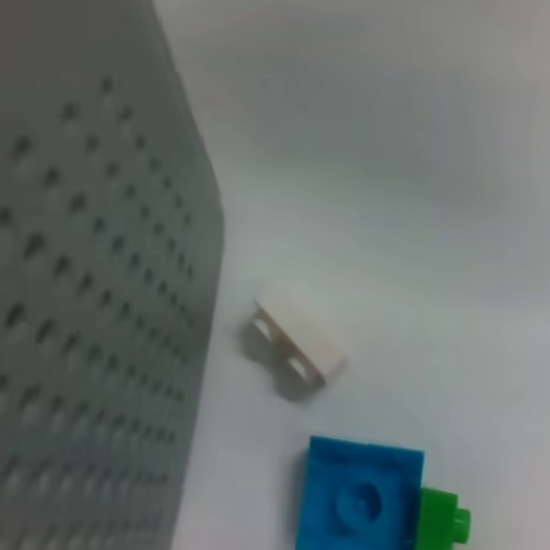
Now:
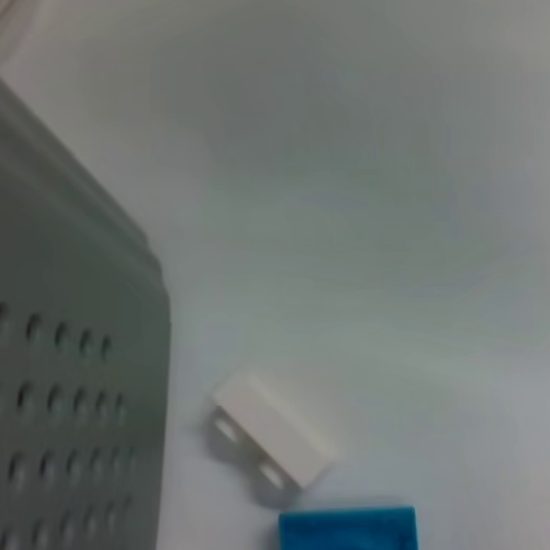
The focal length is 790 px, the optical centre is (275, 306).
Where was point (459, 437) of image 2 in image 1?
[454, 349]
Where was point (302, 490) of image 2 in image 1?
[323, 381]
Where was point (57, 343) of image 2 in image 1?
[161, 196]
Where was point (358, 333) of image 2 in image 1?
[376, 262]
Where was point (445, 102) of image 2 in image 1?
[459, 83]
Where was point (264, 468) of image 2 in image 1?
[292, 361]
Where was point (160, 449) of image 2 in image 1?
[207, 339]
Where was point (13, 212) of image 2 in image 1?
[150, 78]
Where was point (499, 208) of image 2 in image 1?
[498, 169]
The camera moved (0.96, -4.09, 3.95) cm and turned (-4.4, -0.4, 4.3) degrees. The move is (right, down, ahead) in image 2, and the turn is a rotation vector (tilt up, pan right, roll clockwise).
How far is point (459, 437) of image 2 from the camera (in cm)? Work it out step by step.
Same point in image 1: (454, 349)
Lens distortion: small
With the camera's turn undone = (454, 349) rotated by (4.4, 0.4, -4.3) degrees = (460, 275)
Parallax in y = 275 - 437 = -162 px
Pixels from centre = 275 - 306 = -31 px
Depth = (focal length * move down - pixels from centre * move ahead) / parallax = (790 * (-4.09) - (-31) * 3.95) / (-162) = (-3231.1 - (-122.45)) / (-162) = -3108.65 / (-162) = 19.2 cm
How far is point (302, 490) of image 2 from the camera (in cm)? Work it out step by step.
Same point in image 1: (323, 381)
Lens distortion: small
With the camera's turn undone = (323, 381) rotated by (4.4, 0.4, -4.3) degrees = (332, 316)
Parallax in y = 316 - 490 = -174 px
Pixels from centre = 316 - 306 = 10 px
Depth = (focal length * move down - pixels from centre * move ahead) / parallax = (790 * (-4.09) - 10 * 3.95) / (-174) = (-3231.1 - 39.5) / (-174) = -3270.6 / (-174) = 18.8 cm
